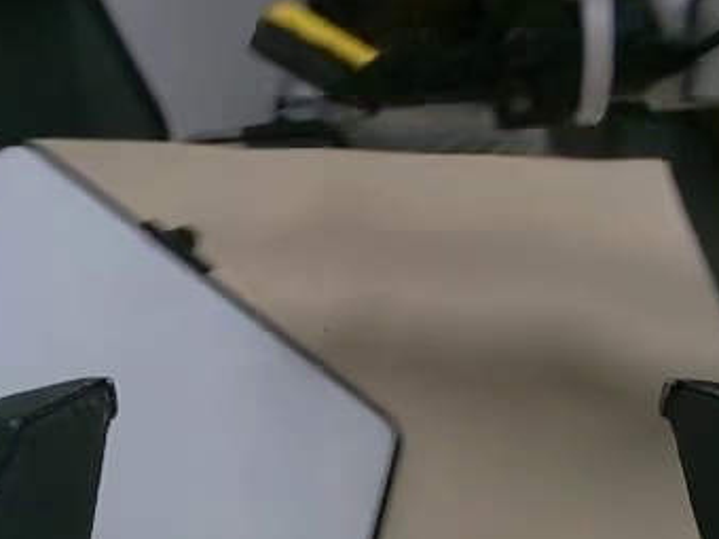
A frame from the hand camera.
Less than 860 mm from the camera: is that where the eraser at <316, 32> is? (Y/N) Y.
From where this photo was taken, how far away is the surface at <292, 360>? 328 mm.
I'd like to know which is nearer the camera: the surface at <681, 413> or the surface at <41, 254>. The surface at <681, 413>.
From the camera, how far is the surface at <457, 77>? 351 mm.
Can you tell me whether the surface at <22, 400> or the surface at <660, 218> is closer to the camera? The surface at <22, 400>.
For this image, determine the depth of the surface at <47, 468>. 77 mm.
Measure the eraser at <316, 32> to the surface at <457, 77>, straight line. 64 mm.
